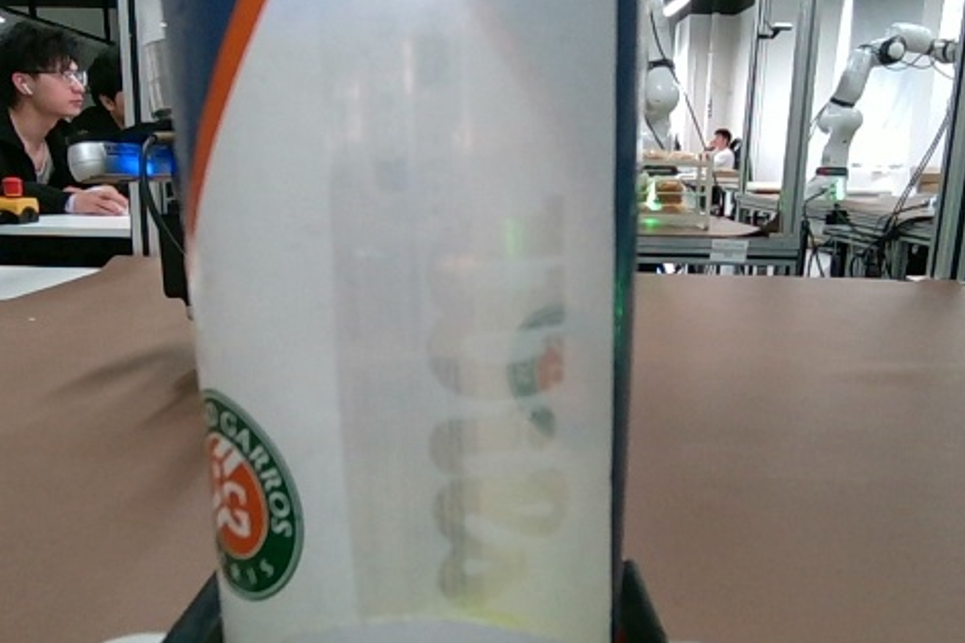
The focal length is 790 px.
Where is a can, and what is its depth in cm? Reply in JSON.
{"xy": [402, 9], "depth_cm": 9.1}
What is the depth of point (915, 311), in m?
0.895
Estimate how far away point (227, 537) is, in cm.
11.6
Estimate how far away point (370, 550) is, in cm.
10.7
